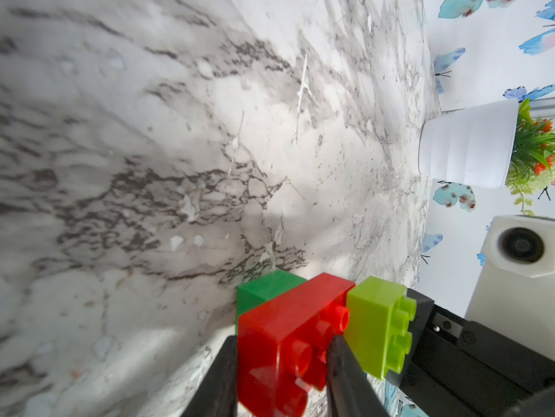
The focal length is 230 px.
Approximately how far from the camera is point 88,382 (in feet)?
0.22

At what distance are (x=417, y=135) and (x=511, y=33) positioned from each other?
0.22m

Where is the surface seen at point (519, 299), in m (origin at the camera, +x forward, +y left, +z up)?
(0.135, -0.142, -0.050)

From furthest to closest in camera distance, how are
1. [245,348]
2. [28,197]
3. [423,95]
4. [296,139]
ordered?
[423,95] → [296,139] → [245,348] → [28,197]

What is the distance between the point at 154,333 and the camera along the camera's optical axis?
0.08 metres

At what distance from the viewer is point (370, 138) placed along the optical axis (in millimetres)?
220

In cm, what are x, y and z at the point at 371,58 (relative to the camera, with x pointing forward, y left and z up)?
(20.1, -8.0, 11.9)

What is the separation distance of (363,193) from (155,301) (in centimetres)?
19.1

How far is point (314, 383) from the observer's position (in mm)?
78

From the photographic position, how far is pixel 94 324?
6.8 cm

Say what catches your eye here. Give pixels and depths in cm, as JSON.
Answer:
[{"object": "dark green brick", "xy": [263, 292], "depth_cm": 10.1}, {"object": "lime green brick", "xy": [375, 325], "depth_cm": 9.0}, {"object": "long red brick", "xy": [288, 325], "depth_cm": 7.5}]

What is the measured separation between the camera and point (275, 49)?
0.374 feet

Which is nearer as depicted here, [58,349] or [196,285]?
[58,349]

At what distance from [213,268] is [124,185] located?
46mm

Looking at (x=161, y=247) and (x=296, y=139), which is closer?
(x=161, y=247)

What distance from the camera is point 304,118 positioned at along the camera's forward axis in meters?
0.14

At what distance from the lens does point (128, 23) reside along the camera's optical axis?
68 millimetres
